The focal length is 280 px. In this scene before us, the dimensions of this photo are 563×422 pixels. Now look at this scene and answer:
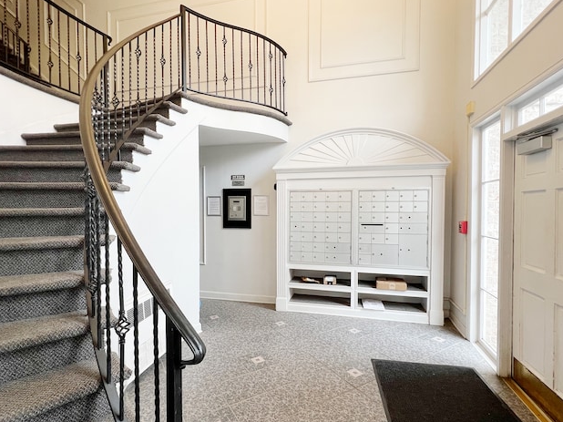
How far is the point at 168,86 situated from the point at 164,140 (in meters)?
2.42

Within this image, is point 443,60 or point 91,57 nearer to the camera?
point 443,60

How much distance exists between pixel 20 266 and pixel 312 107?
364cm

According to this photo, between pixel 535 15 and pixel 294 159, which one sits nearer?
pixel 535 15

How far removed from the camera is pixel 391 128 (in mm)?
3827

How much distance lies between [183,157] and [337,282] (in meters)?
2.49

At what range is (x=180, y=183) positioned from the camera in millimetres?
2891

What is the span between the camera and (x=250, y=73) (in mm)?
4187

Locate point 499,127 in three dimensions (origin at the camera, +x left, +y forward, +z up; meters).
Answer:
(-2.00, 2.62, 0.77)

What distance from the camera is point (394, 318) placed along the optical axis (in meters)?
3.44

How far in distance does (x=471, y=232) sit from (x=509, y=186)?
2.52ft

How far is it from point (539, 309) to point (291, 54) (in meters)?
4.04

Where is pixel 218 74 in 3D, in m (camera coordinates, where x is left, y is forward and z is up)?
(0.99, 4.44, 2.13)

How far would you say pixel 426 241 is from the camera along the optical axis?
3.33 meters

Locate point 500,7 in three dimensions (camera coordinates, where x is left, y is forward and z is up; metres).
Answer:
(-2.00, 2.62, 1.86)

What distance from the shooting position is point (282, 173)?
378 centimetres

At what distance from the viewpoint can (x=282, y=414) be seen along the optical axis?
187 centimetres

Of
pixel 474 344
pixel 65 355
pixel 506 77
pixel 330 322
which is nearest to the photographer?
pixel 65 355

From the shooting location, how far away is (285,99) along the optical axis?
13.8 feet

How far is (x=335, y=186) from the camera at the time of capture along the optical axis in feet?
11.9

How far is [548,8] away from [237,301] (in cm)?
430

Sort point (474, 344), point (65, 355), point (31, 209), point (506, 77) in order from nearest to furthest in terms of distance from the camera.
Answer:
1. point (65, 355)
2. point (31, 209)
3. point (506, 77)
4. point (474, 344)

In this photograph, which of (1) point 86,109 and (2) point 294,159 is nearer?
(1) point 86,109
